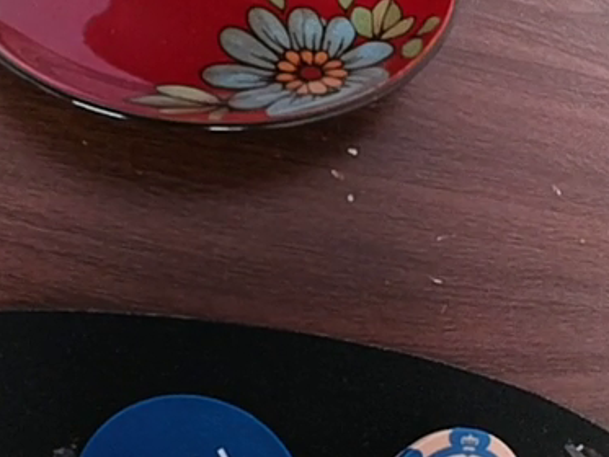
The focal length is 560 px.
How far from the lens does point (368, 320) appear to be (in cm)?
13.3

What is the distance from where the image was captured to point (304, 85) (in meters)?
0.131

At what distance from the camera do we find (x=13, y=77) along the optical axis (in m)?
0.126

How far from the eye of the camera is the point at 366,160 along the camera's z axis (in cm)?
14.6

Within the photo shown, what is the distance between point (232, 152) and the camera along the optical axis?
136 mm

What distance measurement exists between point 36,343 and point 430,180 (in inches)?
4.25

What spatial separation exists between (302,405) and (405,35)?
0.327 feet

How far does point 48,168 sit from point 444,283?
0.104 metres

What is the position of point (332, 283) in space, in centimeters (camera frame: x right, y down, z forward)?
(0.7, 1.3, 13.3)

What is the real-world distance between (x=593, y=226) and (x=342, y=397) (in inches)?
3.97

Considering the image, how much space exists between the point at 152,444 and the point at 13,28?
3.88 inches

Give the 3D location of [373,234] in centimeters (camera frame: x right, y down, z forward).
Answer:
(1.7, 0.1, 14.0)

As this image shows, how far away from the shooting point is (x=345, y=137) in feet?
0.479

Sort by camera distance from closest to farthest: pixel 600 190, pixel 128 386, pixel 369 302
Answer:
pixel 128 386 → pixel 369 302 → pixel 600 190

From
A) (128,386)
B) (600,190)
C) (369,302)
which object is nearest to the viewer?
(128,386)

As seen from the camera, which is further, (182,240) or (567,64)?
(567,64)

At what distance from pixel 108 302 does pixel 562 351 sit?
4.80 inches

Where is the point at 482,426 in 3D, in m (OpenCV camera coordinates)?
(0.044, 0.050, 0.129)

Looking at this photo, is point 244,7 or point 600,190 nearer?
point 244,7

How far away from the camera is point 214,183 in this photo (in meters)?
0.133

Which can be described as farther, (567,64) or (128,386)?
(567,64)

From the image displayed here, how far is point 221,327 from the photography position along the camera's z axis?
0.395 ft

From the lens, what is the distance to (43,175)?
0.398 ft
